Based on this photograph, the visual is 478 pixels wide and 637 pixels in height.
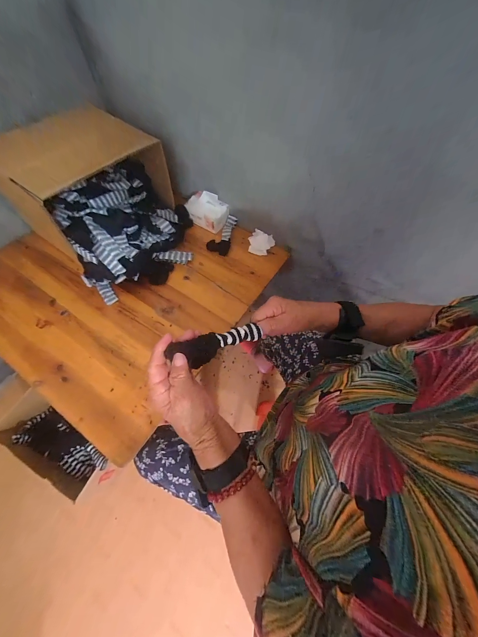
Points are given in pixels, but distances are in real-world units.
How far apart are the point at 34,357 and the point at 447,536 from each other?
0.749m

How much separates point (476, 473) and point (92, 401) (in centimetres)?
61.6

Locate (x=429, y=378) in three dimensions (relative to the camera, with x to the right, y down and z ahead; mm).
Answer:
(177, 56, 212)

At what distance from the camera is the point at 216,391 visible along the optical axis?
3.302ft

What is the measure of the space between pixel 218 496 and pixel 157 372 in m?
0.158

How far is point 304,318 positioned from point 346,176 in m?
0.376

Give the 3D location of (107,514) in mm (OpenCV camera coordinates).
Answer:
(-450, 670, 778)

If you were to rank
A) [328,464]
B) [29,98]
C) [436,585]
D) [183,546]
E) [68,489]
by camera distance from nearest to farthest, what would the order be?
[436,585], [328,464], [29,98], [68,489], [183,546]

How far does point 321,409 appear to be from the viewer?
29.6cm

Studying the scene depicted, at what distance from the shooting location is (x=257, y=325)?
0.359 m

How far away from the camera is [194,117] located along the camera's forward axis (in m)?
0.730

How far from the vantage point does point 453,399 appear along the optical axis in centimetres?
17.8

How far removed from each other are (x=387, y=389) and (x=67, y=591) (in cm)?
116.0

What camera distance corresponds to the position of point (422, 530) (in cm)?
13.4

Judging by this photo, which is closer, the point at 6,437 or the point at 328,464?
the point at 328,464

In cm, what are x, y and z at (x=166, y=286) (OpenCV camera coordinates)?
(-21.9, -9.7, 68.4)

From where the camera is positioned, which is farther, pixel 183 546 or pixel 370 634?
pixel 183 546

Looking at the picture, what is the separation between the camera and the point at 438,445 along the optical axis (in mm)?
157

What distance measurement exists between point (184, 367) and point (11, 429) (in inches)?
32.79

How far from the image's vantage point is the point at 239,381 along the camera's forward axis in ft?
3.378

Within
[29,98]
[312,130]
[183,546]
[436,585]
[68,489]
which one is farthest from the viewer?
[183,546]

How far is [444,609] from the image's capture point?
0.355 ft

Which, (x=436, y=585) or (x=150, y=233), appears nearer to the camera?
(x=436, y=585)
